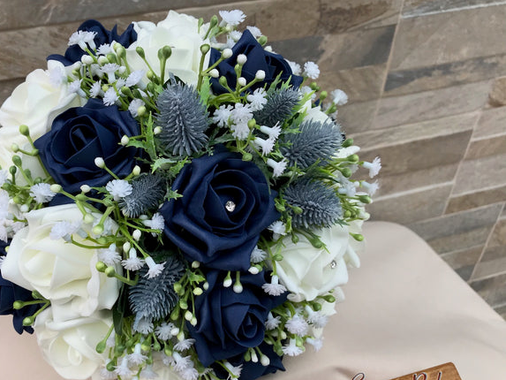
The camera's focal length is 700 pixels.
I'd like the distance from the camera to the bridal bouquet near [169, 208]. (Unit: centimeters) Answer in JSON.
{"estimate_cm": 42.2}

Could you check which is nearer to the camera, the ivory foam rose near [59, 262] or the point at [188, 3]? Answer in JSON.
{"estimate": "ivory foam rose near [59, 262]"}

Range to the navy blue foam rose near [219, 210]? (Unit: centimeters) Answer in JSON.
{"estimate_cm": 41.5}

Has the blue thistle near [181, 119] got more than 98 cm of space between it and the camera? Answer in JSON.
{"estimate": false}

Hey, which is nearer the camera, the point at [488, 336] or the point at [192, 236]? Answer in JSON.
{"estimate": "point at [192, 236]"}

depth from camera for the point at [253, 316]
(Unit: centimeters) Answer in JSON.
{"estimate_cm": 45.3}

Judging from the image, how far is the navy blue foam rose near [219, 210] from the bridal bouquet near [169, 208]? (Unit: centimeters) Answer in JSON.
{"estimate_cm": 3.1}

